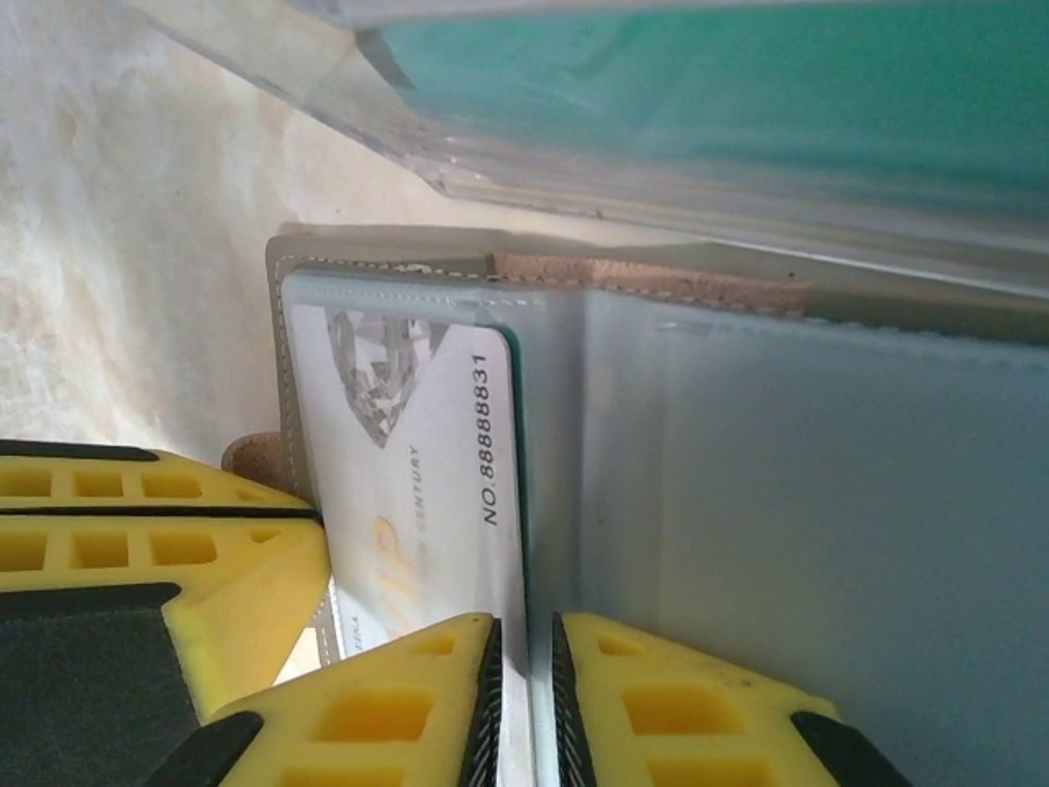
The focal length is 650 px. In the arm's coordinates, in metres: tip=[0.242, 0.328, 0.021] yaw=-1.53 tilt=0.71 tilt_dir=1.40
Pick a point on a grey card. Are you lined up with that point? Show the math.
Grey card: pixel (435, 492)
Going straight down, the gripper lands at: (532, 641)
Offset right in the image ≈ -0.019 m
Offset up in the image ≈ 0.019 m
Image right, in the arm's axes = (cos(yaw), sin(yaw)) = (cos(-1.53), sin(-1.53)) = (0.041, -0.999)
Image up, in the arm's axes = (-sin(yaw), cos(yaw)) = (0.999, 0.041)
Move = offset right × image right + offset up × image up = -0.019 × (0.041, -0.999) + 0.019 × (0.999, 0.041) = (0.018, 0.020) m
Target = tip + move = (0.242, 0.328) + (0.018, 0.020) = (0.260, 0.348) m
Length of the move = √(0.018² + 0.020²) = 0.027 m
Lined up (within 0.02 m)? 0.027 ≥ 0.02, so no
